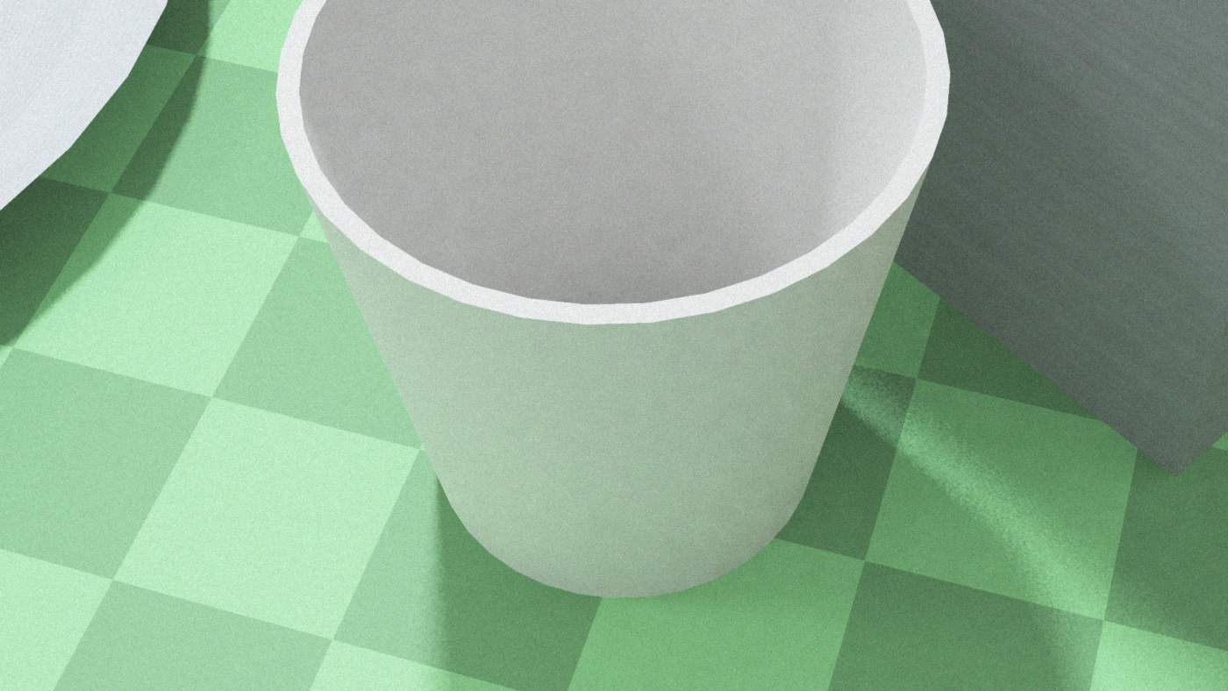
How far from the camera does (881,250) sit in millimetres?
263

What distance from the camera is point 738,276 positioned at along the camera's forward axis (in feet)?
1.12

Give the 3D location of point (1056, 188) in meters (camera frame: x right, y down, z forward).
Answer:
(0.067, -0.024, 0.314)

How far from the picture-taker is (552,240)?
343 millimetres

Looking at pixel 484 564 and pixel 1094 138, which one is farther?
pixel 484 564

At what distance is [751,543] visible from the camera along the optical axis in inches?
12.50

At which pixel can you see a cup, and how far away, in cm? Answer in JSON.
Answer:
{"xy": [616, 211], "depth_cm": 34.1}

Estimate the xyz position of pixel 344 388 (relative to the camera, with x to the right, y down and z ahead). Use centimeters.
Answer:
(-4.5, 0.7, 34.6)

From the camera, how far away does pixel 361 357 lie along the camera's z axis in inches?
13.79

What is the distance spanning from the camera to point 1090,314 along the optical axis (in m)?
0.32

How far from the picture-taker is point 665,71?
0.32 metres

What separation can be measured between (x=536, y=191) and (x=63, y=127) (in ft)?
0.29

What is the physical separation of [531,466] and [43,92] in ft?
0.46

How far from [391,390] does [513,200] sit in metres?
0.04

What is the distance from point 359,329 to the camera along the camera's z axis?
0.35 meters

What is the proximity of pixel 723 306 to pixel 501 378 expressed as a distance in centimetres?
3.3

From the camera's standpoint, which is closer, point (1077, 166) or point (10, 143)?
point (1077, 166)
